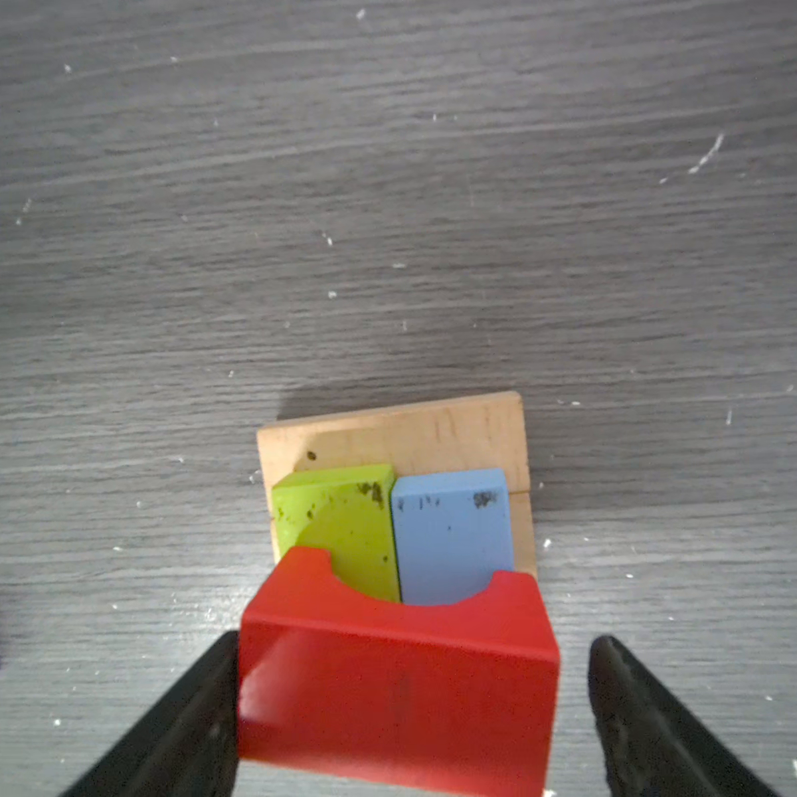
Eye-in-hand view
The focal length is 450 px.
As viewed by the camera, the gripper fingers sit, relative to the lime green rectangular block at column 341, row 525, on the right.
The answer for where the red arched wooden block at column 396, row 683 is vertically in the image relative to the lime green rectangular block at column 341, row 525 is down.
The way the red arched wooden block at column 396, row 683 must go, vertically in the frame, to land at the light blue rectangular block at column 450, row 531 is up.
